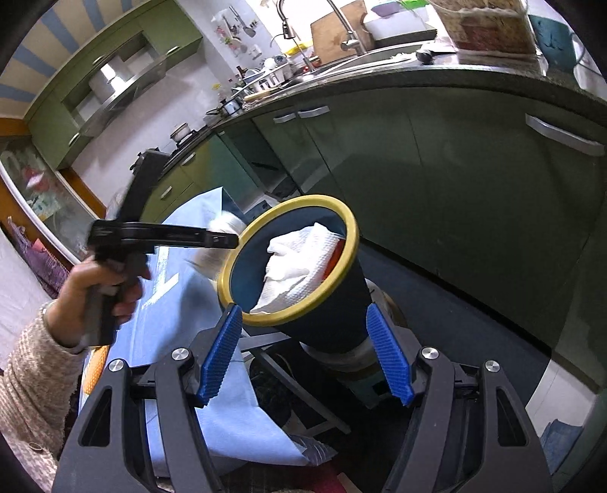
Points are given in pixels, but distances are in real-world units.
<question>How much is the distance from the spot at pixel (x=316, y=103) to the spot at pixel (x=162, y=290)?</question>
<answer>58.1 centimeters</answer>
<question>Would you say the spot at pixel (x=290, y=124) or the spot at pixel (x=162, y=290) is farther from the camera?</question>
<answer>The spot at pixel (x=290, y=124)</answer>
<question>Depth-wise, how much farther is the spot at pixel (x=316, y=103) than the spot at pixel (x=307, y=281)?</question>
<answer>24.1 centimeters</answer>
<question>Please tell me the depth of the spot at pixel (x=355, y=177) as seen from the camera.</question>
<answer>71.2 centimeters</answer>
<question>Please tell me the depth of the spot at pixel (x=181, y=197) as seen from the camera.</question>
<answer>168.3 centimeters</answer>
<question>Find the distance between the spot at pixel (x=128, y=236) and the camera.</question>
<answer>16.4 centimeters</answer>
